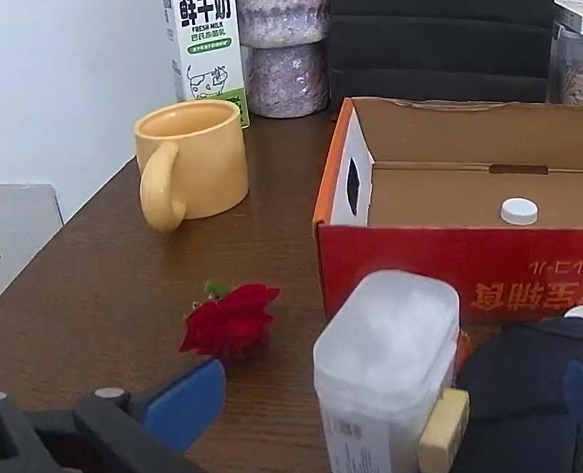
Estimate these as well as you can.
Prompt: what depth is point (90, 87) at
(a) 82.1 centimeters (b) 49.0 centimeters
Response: (a)

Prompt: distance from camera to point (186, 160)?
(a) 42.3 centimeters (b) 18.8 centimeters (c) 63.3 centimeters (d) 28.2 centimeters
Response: (a)

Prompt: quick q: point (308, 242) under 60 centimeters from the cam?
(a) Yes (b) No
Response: (a)

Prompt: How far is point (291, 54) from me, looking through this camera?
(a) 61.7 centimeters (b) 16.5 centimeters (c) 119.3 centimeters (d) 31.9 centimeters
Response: (a)

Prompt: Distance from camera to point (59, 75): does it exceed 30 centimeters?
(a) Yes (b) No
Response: (a)

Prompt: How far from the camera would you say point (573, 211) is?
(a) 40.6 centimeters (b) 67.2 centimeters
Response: (a)

